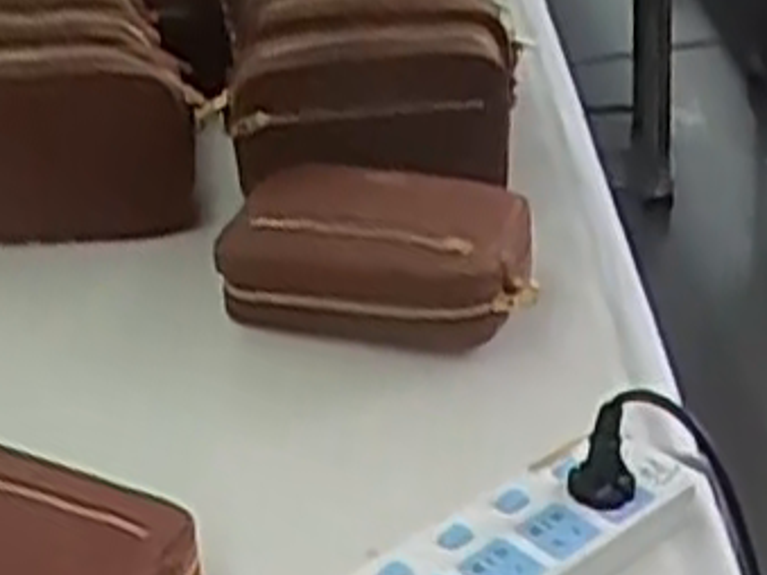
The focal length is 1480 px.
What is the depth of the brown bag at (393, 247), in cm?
92.6
